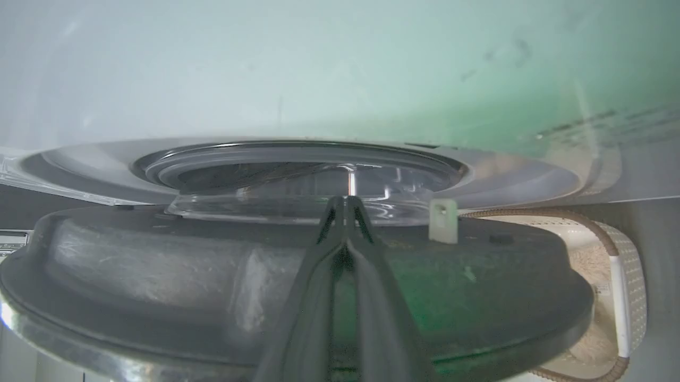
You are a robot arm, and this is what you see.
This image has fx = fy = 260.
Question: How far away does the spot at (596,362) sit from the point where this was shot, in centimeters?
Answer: 31.3 cm.

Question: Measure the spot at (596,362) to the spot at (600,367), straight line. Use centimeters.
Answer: 0.7 cm.

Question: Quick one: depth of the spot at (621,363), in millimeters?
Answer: 282 mm.

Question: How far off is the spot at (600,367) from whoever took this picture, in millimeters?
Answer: 307 mm.

